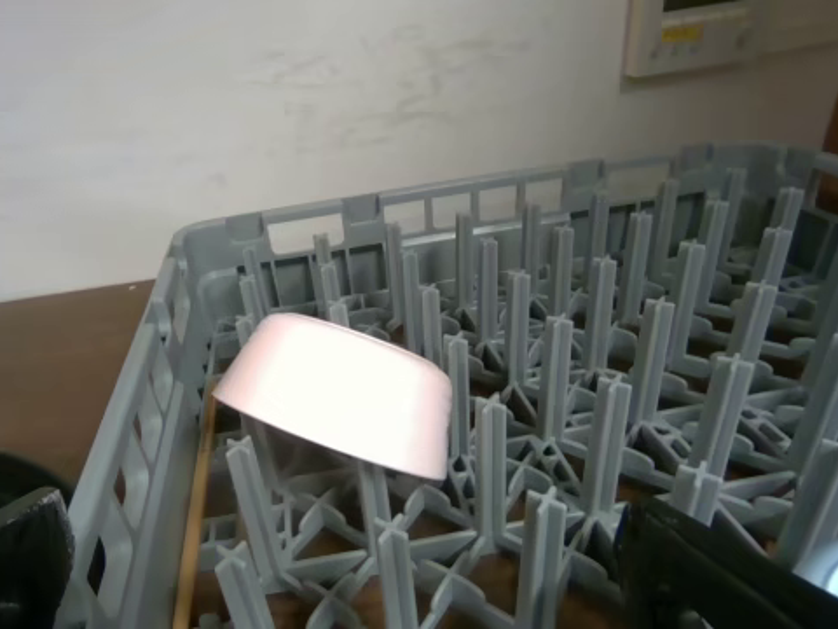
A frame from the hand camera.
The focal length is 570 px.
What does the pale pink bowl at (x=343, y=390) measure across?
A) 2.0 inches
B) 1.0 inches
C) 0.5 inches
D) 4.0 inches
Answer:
A)
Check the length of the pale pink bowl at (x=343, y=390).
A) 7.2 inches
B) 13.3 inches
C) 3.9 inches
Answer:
C)
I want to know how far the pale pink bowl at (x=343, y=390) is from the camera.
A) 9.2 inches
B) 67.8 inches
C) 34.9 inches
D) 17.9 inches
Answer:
A)
